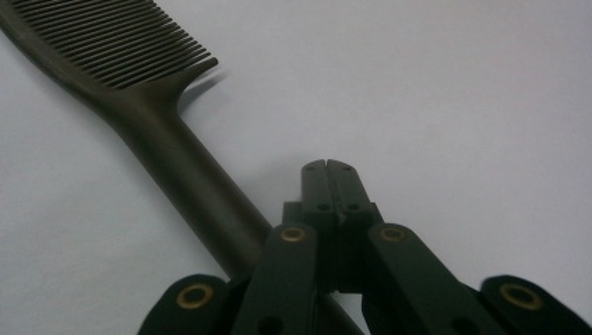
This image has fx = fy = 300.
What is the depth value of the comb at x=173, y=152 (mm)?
Approx. 82 millimeters
